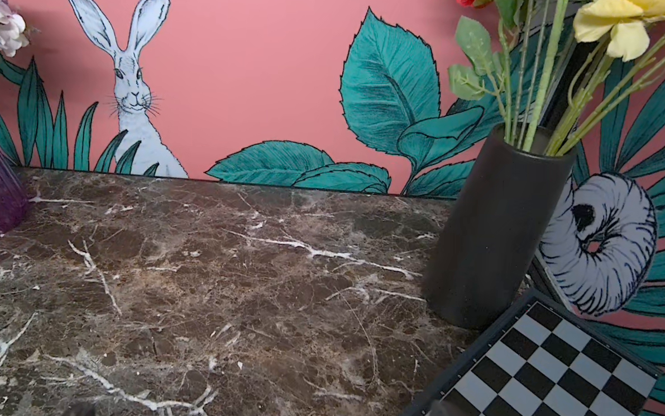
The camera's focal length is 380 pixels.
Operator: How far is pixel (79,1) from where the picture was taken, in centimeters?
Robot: The depth is 50.4cm.
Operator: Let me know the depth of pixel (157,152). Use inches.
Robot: Roughly 25.6in.
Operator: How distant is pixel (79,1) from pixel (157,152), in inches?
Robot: Best guess: 10.0in.
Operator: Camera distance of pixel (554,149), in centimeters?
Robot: It's about 38.9cm away.
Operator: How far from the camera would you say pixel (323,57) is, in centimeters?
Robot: I'd say 58.6cm.
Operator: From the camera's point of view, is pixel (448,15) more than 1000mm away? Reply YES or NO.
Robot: NO.
